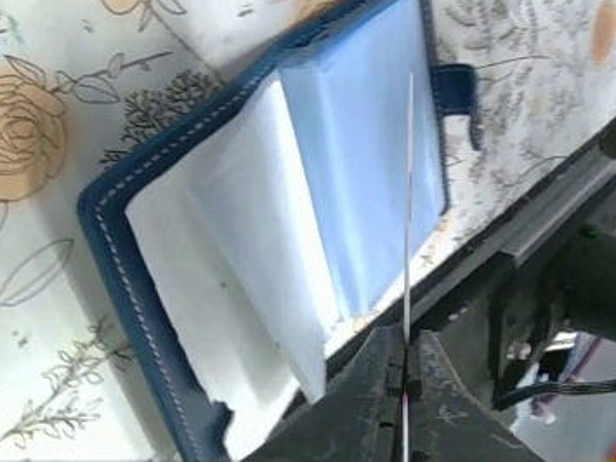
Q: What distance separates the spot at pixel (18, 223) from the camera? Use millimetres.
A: 168
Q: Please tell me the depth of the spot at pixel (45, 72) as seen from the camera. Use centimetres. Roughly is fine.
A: 17
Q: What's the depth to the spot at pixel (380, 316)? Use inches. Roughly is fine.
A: 12
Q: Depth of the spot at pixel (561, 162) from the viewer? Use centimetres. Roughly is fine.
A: 42
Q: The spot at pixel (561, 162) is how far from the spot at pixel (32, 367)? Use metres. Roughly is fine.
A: 0.33
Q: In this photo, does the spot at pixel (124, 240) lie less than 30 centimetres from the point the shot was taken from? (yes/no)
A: yes
